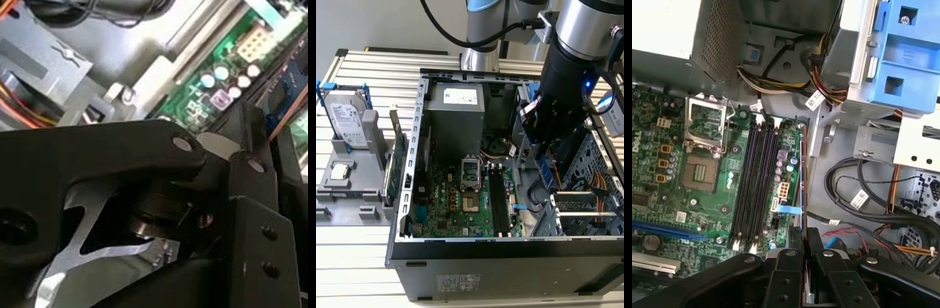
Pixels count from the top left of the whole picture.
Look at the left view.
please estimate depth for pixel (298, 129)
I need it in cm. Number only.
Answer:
31.4
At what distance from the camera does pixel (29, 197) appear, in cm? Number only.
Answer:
7.8
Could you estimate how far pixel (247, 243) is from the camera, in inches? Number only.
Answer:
3.2
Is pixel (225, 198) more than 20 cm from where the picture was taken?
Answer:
No
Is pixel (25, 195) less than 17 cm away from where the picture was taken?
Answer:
Yes
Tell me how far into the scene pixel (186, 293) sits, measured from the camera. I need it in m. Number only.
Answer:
0.078
